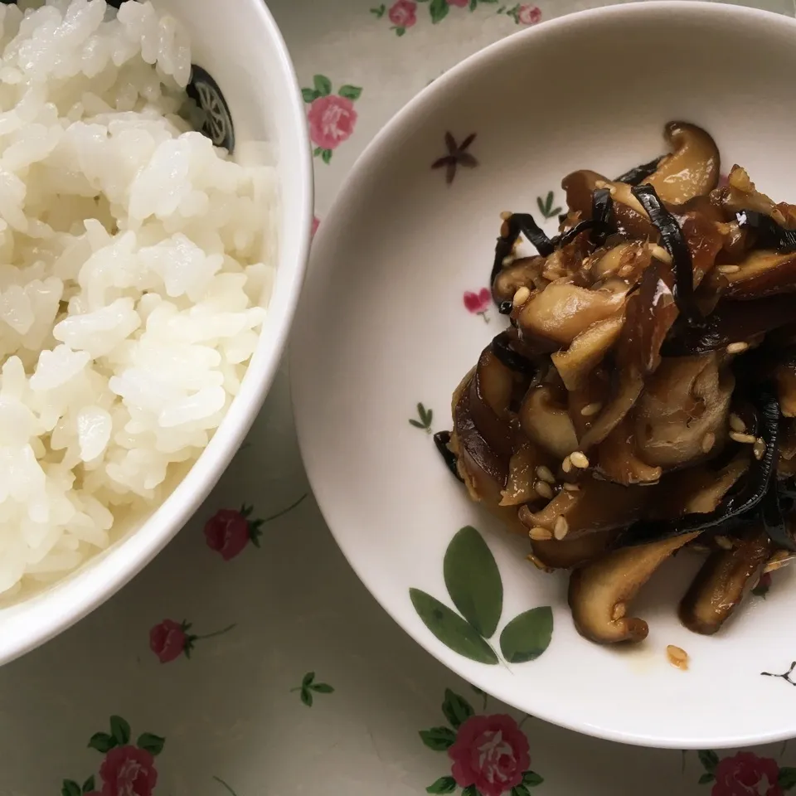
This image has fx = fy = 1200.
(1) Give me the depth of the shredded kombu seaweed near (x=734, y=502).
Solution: About 239 mm.
